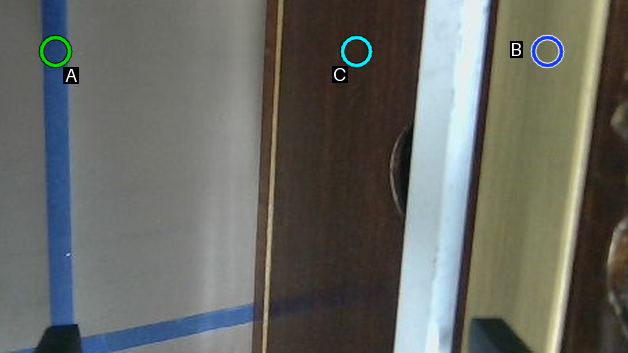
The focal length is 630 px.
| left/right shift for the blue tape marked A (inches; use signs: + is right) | -3 |
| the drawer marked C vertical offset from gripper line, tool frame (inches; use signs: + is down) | -3 |
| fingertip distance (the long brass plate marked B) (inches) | 4 |
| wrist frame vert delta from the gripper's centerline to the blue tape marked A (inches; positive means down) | -3 |
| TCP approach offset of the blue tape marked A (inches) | 4 |
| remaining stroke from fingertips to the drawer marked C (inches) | 3 |
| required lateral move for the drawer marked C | right |
